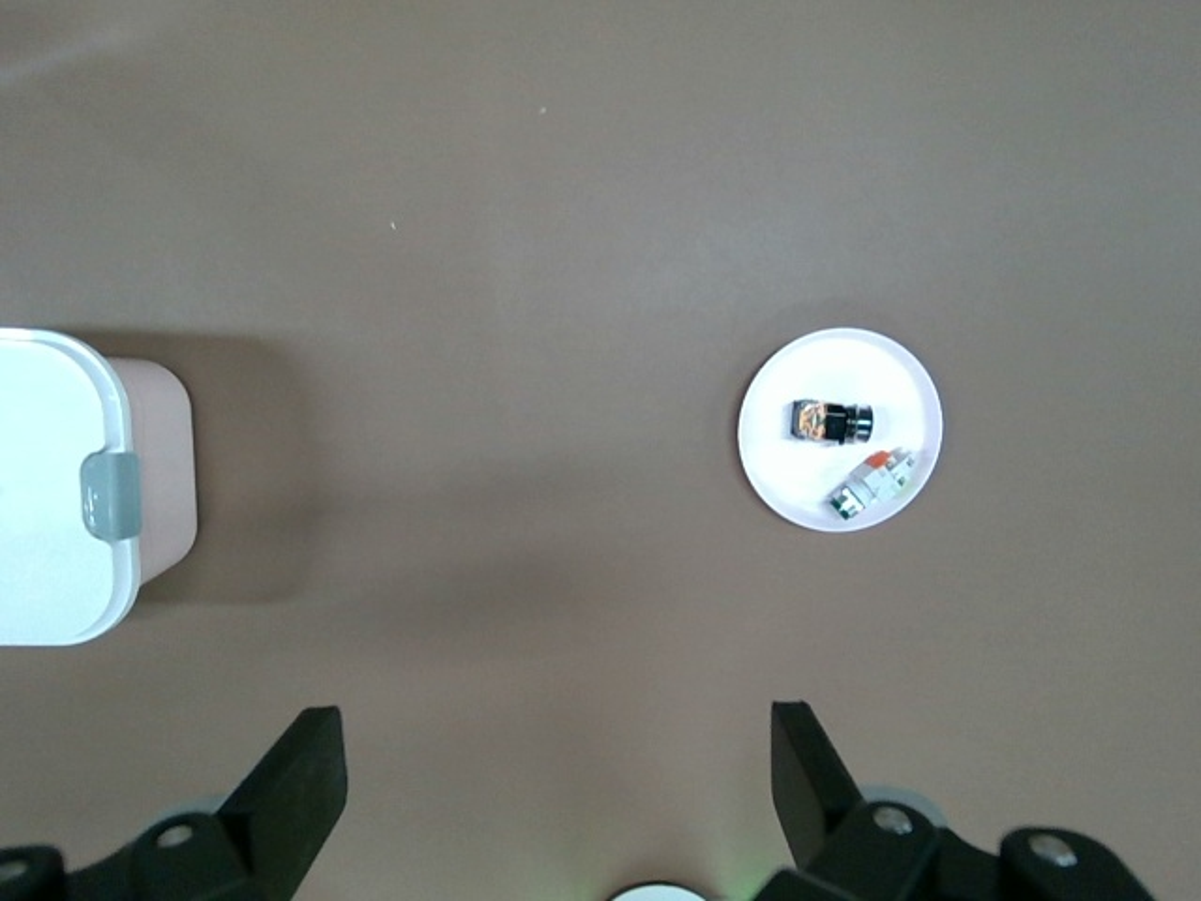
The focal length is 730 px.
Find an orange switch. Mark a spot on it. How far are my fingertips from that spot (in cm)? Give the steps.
Where the fingertips would meet: at (556, 717), depth ≈ 16.4 cm
Orange switch: at (877, 481), depth ≈ 64.7 cm
Forward = object depth − fingertip depth = 64.7 − 16.4 = 48.3 cm
Right of the fingertips ≈ 25.4 cm
Down from the fingertips ≈ -3.5 cm
Straight-line distance = √(forward² + right² + down²) = √(48.3² + 25.4² + (-3.5)²) = 54.7 cm
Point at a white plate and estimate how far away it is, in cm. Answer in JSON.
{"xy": [779, 451], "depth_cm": 67.2}
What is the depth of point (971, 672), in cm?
70.5
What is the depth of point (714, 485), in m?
0.682
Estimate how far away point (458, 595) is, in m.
0.698
